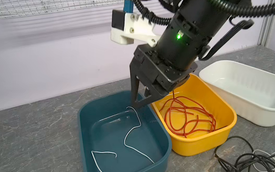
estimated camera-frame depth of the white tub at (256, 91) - 50.8 cm.
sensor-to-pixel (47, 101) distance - 62.8 cm.
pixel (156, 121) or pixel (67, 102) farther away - Pixel (67, 102).
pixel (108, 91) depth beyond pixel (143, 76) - 38.3 cm.
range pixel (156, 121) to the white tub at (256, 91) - 35.6 cm.
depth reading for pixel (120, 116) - 50.2 cm.
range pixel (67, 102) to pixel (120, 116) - 21.0 cm.
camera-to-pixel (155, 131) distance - 40.6 cm.
